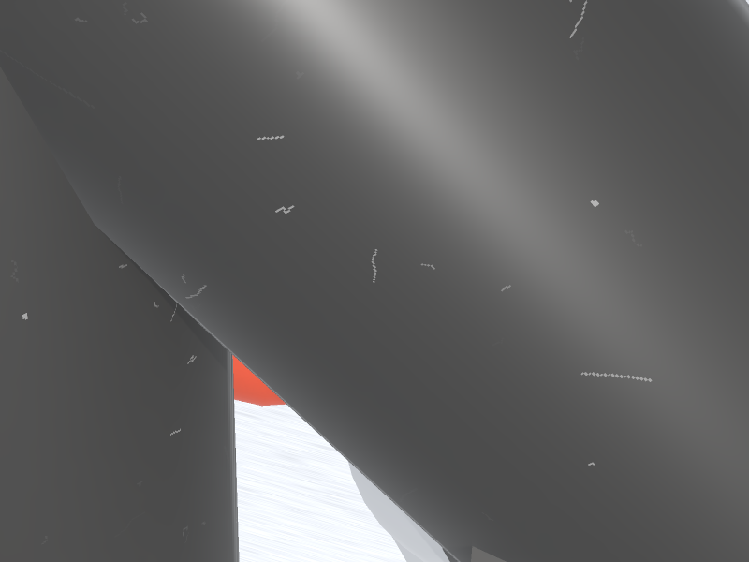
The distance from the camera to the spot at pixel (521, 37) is 21.5 centimetres.
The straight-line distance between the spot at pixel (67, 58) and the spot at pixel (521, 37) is 4.6 centimetres.
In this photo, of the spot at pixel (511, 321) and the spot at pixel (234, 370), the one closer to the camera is the spot at pixel (511, 321).
